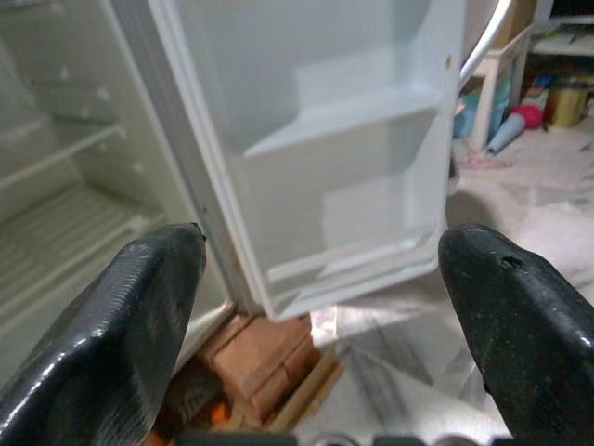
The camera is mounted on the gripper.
Can you tell me whether point column 524, row 411 or point column 427, row 81 is closer to the camera? Tell me briefly. That's point column 524, row 411.
Pick the farther one: point column 24, row 87 or point column 239, row 150. Tell me briefly. That's point column 24, row 87.
Estimate the distance between the camera and point column 340, row 188. Tell me briefly. Somewhere near 69.7 cm.
Let me know the depth of point column 390, row 280. Tell me briefly. Approximately 76.9 cm.
